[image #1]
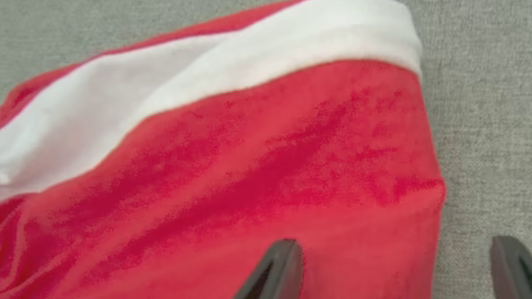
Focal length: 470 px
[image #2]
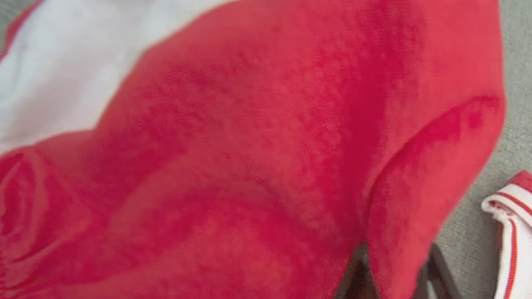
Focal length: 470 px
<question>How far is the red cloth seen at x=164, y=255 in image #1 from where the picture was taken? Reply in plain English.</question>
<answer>It's roughly 137 millimeters from the lens.</answer>
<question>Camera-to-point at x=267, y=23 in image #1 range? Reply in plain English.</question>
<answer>That's 140 millimeters.</answer>
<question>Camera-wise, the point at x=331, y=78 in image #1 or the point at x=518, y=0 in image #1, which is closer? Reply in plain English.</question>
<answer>The point at x=331, y=78 in image #1, I think.</answer>
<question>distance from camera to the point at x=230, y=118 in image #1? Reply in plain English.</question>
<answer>Roughly 138 millimeters from the viewpoint.</answer>
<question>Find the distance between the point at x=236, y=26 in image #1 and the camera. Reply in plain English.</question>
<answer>145 millimeters, roughly.</answer>
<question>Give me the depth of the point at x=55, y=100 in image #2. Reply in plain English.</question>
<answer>It's roughly 131 millimeters from the lens.</answer>
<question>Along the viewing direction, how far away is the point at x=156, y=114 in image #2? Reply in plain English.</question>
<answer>The depth is 114 millimeters.</answer>
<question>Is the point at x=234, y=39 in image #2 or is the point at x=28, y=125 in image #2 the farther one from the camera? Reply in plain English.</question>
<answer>The point at x=28, y=125 in image #2, I'd say.</answer>
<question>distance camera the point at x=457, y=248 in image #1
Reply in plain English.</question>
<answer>The depth is 130 millimeters.</answer>
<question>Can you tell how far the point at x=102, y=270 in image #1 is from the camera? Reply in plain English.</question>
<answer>It's 140 millimeters away.</answer>
